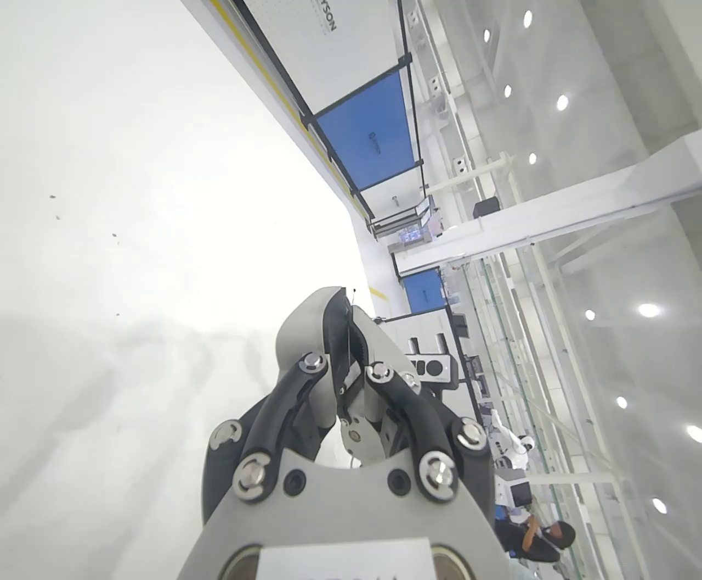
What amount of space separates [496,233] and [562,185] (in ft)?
4.00

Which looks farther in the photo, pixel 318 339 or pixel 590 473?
pixel 590 473

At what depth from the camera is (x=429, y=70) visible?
13.565 feet

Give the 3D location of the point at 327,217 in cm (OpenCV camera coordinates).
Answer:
(-3.8, -17.7, 52.5)

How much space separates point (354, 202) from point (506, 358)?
145.84 inches

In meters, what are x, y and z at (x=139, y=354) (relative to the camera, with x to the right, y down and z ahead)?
(-0.124, 0.033, 0.147)

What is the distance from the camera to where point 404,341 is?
115.2 cm

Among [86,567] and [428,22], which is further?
[428,22]

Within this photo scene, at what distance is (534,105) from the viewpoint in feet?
11.37

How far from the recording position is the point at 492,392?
424.3 cm

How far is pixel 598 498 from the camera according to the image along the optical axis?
366.9 centimetres

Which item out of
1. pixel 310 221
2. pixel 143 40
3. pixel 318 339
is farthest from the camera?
pixel 310 221

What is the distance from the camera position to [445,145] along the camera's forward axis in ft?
13.44

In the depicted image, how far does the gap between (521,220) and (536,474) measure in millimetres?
3803

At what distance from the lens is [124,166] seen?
162 millimetres

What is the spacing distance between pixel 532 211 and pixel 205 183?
3.78m

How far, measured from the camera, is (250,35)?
1.48m

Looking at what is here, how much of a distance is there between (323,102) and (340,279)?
1934mm

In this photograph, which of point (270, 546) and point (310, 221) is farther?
point (310, 221)

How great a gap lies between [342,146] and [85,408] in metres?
2.45

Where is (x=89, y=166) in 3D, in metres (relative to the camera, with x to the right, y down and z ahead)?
(-0.151, -0.079, 0.144)

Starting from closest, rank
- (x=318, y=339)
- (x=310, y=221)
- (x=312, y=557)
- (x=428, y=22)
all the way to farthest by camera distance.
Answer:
(x=312, y=557) < (x=318, y=339) < (x=310, y=221) < (x=428, y=22)

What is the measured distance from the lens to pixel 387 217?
9.962 ft
